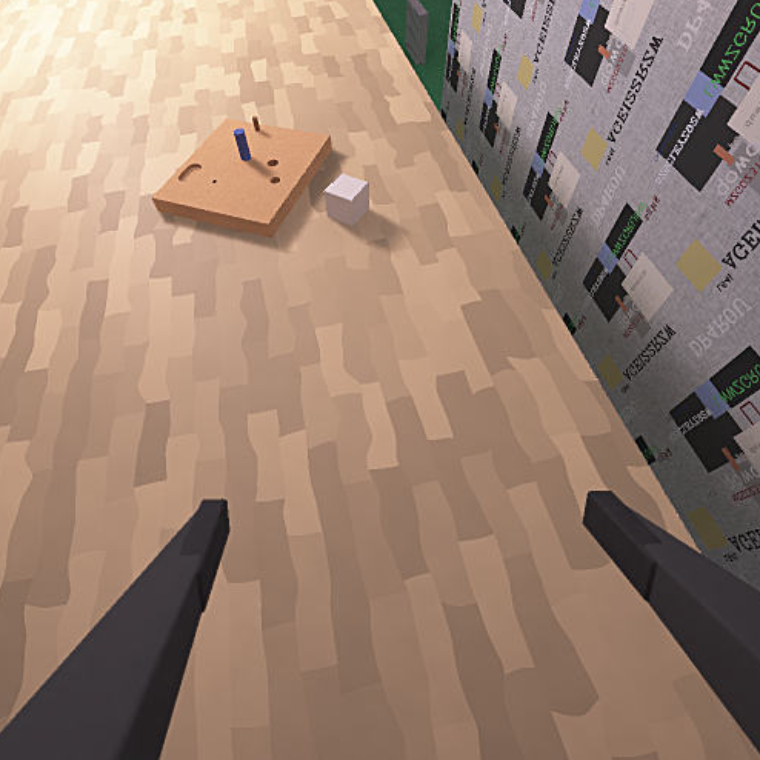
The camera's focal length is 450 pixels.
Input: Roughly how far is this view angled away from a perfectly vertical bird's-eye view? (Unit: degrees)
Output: 29°
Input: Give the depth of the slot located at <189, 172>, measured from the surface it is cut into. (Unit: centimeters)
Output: 0.4 centimeters
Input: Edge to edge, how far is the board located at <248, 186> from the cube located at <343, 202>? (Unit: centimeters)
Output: 4.0 centimeters
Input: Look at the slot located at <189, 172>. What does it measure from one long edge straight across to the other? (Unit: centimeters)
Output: 1.7 centimeters
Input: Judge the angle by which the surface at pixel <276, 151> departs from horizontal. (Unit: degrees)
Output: 0°
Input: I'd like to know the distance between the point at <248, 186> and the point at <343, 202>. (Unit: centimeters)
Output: 10.9 centimeters
